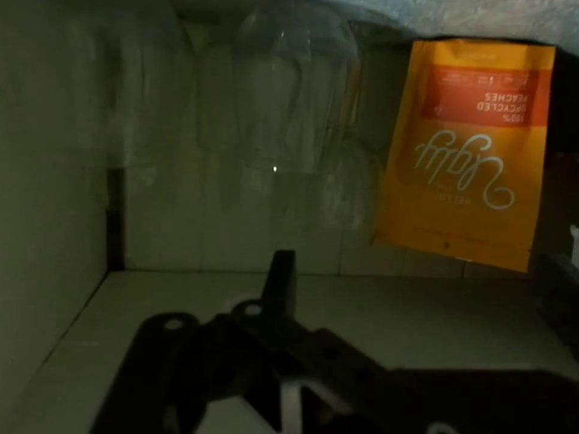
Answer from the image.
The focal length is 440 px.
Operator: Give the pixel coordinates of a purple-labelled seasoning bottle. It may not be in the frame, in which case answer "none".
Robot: none
Operator: Could you figure out which of point (114,317) and point (377,264) is farther away?
Robot: Point (377,264)
Operator: Let me know whether point (334,345) is farther from the camera than 20 centimetres. Reply YES or NO.
Robot: NO
Operator: Which is nearest the camera out of point (204,102) and the cabinet wall @ (18,198)? It may not be in the frame, in which case answer "none".
Robot: The cabinet wall @ (18,198)
